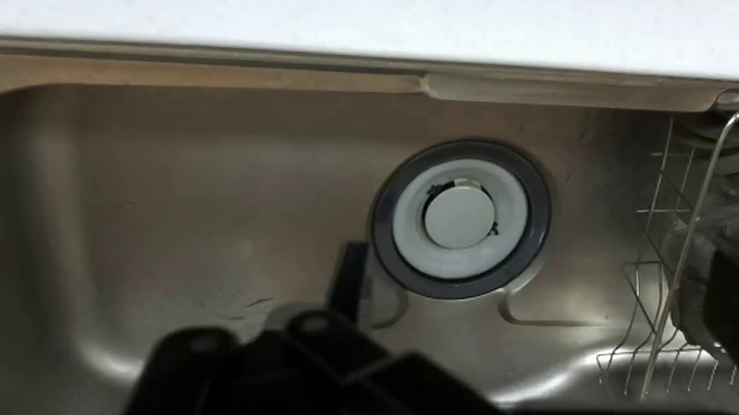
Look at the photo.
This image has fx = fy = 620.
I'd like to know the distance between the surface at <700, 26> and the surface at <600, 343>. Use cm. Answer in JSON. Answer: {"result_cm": 47.3}
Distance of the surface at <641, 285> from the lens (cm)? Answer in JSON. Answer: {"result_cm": 68.6}
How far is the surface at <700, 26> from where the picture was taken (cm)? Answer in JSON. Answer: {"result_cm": 34.0}
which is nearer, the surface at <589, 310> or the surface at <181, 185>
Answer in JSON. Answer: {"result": "surface at <181, 185>"}
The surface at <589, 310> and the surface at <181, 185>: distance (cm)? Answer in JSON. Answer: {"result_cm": 45.9}
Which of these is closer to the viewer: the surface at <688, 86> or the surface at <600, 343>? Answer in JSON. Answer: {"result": "surface at <688, 86>"}
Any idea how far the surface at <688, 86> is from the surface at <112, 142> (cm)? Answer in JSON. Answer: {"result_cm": 44.0}
